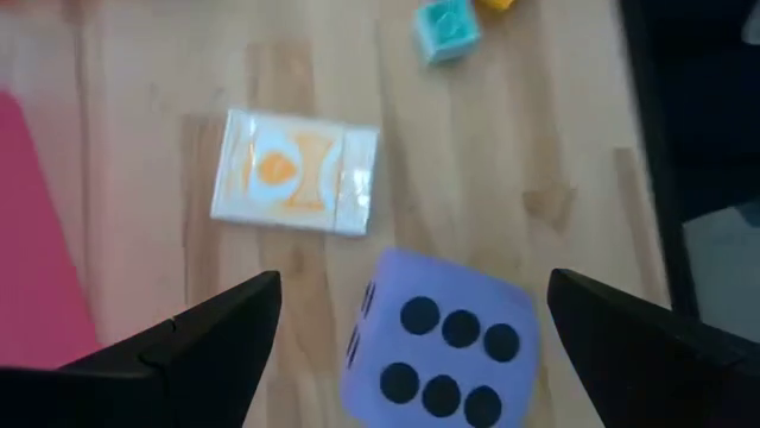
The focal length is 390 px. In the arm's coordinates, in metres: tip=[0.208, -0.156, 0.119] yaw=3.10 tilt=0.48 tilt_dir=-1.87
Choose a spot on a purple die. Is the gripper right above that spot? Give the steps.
Purple die: at (445, 346)
Spot straight below the gripper: (387, 277)
Gap right in the picture ≈ 0.023 m
Gap up in the picture ≈ -0.029 m
Picture right, in the arm's axes = (cos(yaw), sin(yaw)) = (cos(3.10), sin(3.10)) = (-0.999, 0.042)
Picture up, in the arm's axes = (-sin(yaw), cos(yaw)) = (-0.042, -0.999)
Move = gap right × picture right + gap up × picture up = 0.023 × (-0.999, 0.042) + (-0.029) × (-0.042, -0.999) = (-0.022, 0.030) m
Target = tip + move = (0.208, -0.156) + (-0.022, 0.030) = (0.186, -0.126) m
Length of the move = √((-0.022)² + 0.030²) = 0.037 m
Lined up (within 0.02 m)? 0.037 ≥ 0.02, so no
